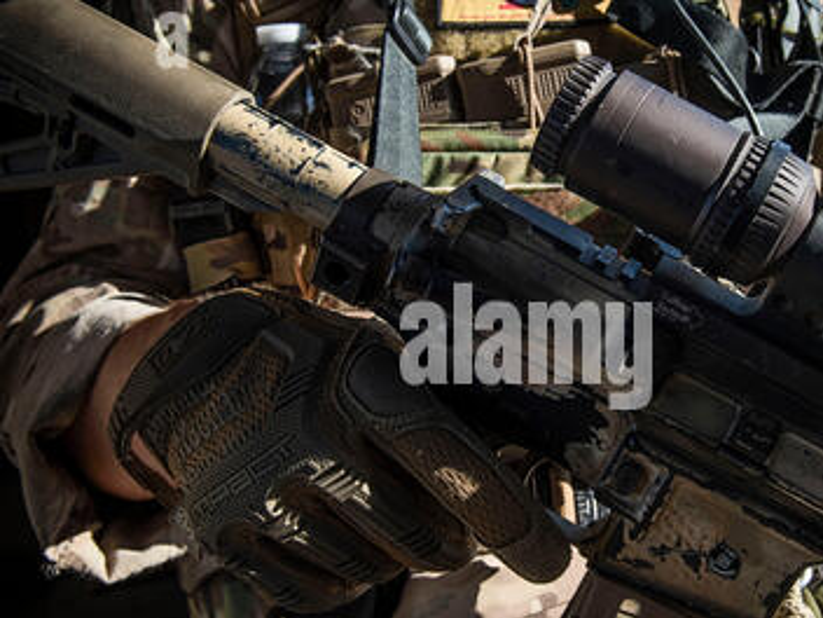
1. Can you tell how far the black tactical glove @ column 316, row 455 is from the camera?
It's roughly 57.6 cm from the lens.
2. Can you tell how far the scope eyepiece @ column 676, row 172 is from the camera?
It's roughly 50.6 cm from the lens.
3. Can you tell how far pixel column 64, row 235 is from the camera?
It's roughly 78.1 cm from the lens.
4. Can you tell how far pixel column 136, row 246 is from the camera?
It's roughly 78.2 cm from the lens.
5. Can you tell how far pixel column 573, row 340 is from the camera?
It's roughly 54.4 cm from the lens.
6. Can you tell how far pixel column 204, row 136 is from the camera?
It's roughly 57.5 cm from the lens.
